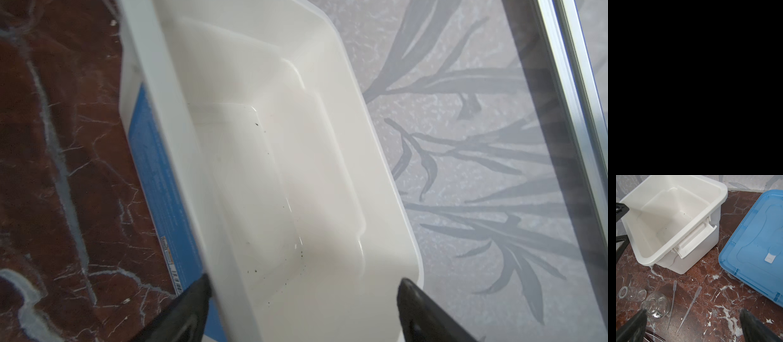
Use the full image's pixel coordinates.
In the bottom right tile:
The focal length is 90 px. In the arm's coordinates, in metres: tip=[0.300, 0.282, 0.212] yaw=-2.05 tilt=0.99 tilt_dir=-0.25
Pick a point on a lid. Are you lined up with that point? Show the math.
Lid: pixel (778, 247)
Going straight down, the gripper lands at: (715, 311)
Offset right in the image ≈ 0.201 m
Offset up in the image ≈ 0.152 m
Image right, in the arm's axes = (cos(yaw), sin(yaw)) = (cos(-2.05), sin(-2.05)) = (-0.461, -0.887)
Image up, in the arm's axes = (-sin(yaw), cos(yaw)) = (0.887, -0.461)
Move = offset right × image right + offset up × image up = 0.201 × (-0.461, -0.887) + 0.152 × (0.887, -0.461) = (0.042, -0.248) m
Goal = tip + move = (0.300, 0.282) + (0.042, -0.248) = (0.342, 0.034) m
Distance to move = √(0.042² + (-0.248)²) = 0.252 m
Lined up (within 0.02 m)? 0.252 ≥ 0.02, so no
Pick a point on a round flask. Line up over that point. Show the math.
Round flask: pixel (660, 303)
Going straight down, the gripper lands at: (715, 311)
Offset right in the image ≈ -0.147 m
Offset up in the image ≈ 0.020 m
Image right, in the arm's axes = (cos(yaw), sin(yaw)) = (cos(-2.05), sin(-2.05)) = (-0.461, -0.887)
Image up, in the arm's axes = (-sin(yaw), cos(yaw)) = (0.887, -0.461)
Move = offset right × image right + offset up × image up = -0.147 × (-0.461, -0.887) + 0.020 × (0.887, -0.461) = (0.086, 0.121) m
Goal = tip + move = (0.300, 0.282) + (0.086, 0.121) = (0.386, 0.403) m
Distance to move = √(0.086² + 0.121²) = 0.148 m
Already lined up (within 0.02 m)? 0.148 ≥ 0.02, so no
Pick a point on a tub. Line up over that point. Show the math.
Tub: pixel (654, 222)
Going straight down, the gripper lands at: (715, 311)
Offset right in the image ≈ -0.221 m
Offset up in the image ≈ 0.337 m
Image right, in the arm's axes = (cos(yaw), sin(yaw)) = (cos(-2.05), sin(-2.05)) = (-0.461, -0.887)
Image up, in the arm's axes = (-sin(yaw), cos(yaw)) = (0.887, -0.461)
Move = offset right × image right + offset up × image up = -0.221 × (-0.461, -0.887) + 0.337 × (0.887, -0.461) = (0.401, 0.041) m
Goal = tip + move = (0.300, 0.282) + (0.401, 0.041) = (0.701, 0.323) m
Distance to move = √(0.401² + 0.041²) = 0.403 m
Already lined up (within 0.02 m)? 0.403 ≥ 0.02, so no
